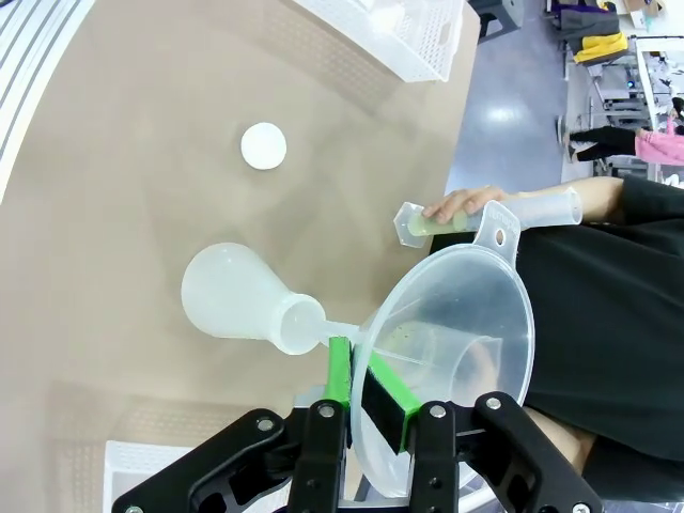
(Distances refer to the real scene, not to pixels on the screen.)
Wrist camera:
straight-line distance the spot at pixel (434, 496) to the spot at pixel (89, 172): 384 millimeters
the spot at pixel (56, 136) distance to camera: 283 millimeters
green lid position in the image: no green lid in view
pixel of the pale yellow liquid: (435, 226)
